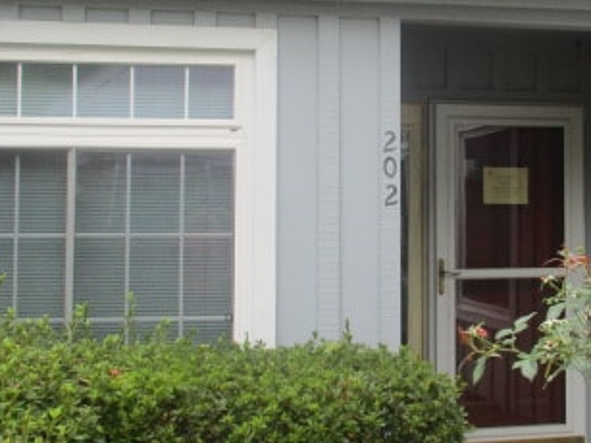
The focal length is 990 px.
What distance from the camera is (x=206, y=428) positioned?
11.3 ft

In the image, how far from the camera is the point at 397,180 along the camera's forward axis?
4781mm

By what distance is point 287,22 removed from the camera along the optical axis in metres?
4.71

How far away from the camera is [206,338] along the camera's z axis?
4783 millimetres

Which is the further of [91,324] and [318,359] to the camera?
[91,324]

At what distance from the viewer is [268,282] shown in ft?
15.4

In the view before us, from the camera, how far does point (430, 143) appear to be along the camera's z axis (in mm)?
6334

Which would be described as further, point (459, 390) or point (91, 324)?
point (91, 324)

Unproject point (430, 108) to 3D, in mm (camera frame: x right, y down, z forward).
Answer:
(866, -724, 6319)

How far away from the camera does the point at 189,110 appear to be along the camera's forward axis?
4728 mm

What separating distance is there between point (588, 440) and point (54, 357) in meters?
4.06

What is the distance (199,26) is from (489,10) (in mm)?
1420

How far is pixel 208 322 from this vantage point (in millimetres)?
4777

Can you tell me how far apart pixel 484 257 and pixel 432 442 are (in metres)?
3.06

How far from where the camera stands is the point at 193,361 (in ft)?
12.5

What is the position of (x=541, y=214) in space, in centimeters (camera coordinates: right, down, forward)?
(163, -4, 647)

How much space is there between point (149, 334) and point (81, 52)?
1.34m

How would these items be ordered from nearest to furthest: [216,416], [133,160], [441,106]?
[216,416] < [133,160] < [441,106]

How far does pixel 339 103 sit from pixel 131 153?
995 millimetres

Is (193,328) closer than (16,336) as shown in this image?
No

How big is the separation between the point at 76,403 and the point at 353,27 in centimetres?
228

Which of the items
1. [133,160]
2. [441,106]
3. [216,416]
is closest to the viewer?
[216,416]

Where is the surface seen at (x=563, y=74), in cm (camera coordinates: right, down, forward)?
(177, -97, 638)
